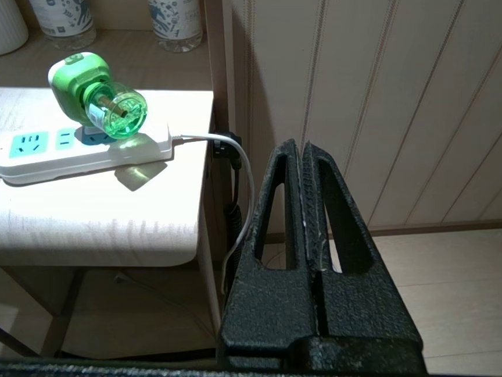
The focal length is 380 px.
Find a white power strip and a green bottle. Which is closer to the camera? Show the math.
White power strip: pixel (35, 155), depth ≈ 36.6 cm
Green bottle: pixel (102, 104), depth ≈ 33.2 cm
Comparison: 33.2 < 36.6
Closer to the camera: green bottle
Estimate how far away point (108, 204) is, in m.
0.374
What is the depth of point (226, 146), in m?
0.462
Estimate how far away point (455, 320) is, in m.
1.124
